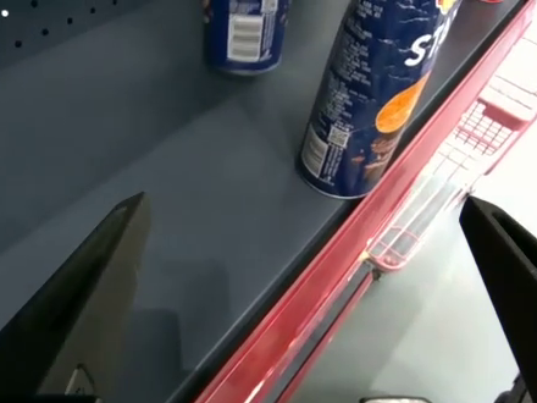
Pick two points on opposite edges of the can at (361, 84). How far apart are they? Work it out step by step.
Physical size ≈ 5.7 cm
Edges: (325, 69), (413, 107)
Apparent size = √((413 − 325)² + (107 − 69)²) = 96 px
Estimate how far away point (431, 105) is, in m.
0.367
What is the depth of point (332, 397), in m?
1.101
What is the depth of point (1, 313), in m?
0.220
